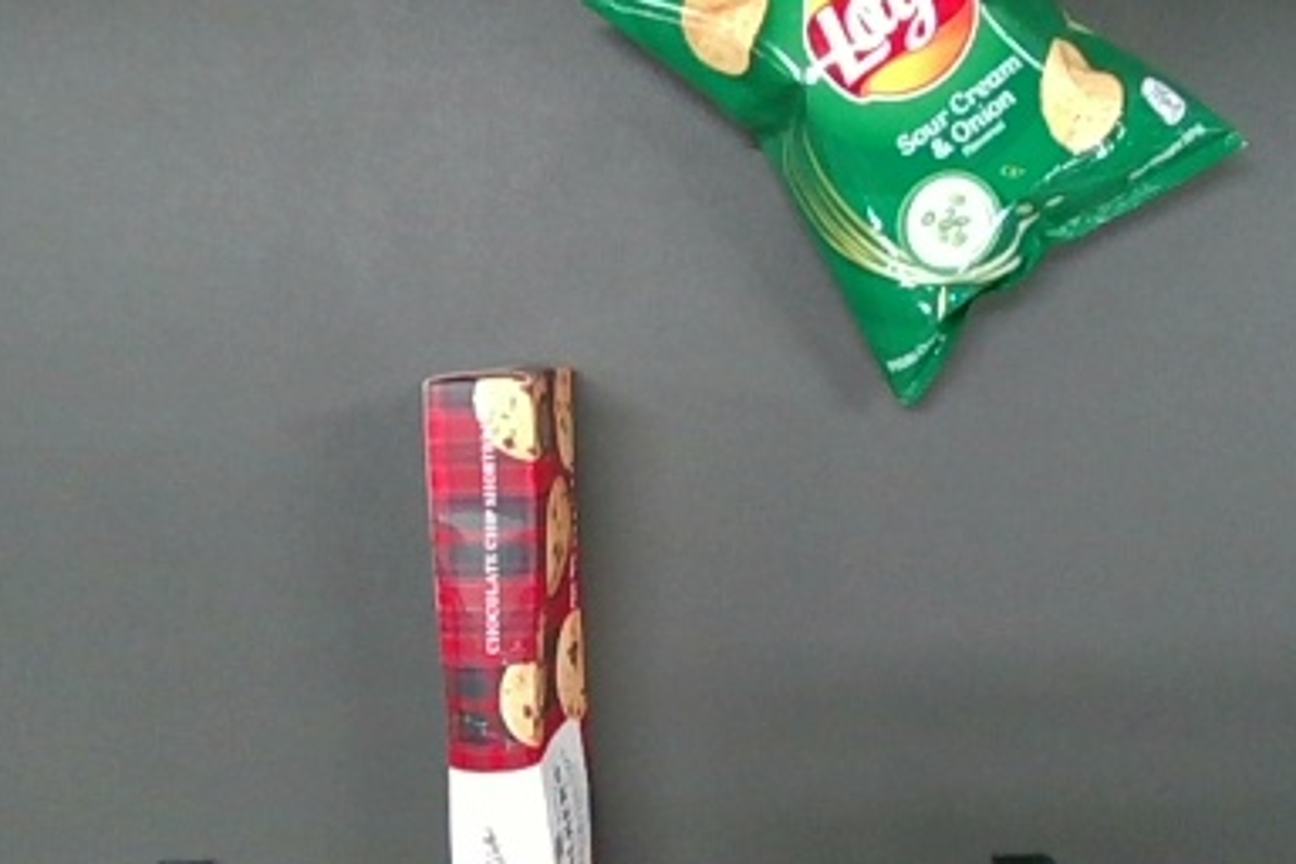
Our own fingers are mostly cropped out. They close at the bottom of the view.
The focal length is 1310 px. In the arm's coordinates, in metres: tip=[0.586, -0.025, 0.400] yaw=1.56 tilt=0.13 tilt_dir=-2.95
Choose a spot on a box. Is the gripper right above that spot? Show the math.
Box: at (497, 423)
Where the gripper would land: (683, 526)
Gap right in the picture ≈ -0.064 m
Gap up in the picture ≈ 0.047 m
Picture right, in the arm's axes = (cos(yaw), sin(yaw)) = (cos(1.56), sin(1.56)) = (0.011, 1.000)
Picture up, in the arm's axes = (-sin(yaw), cos(yaw)) = (-1.000, 0.011)
Move = gap right × picture right + gap up × picture up = -0.064 × (0.011, 1.000) + 0.047 × (-1.000, 0.011) = (-0.048, -0.063) m
Goal = tip + move = (0.586, -0.025) + (-0.048, -0.063) = (0.538, -0.088) m
Length of the move = √((-0.048)² + (-0.063)²) = 0.079 m
Lined up (within 0.02 m)? 0.079 ≥ 0.02, so no
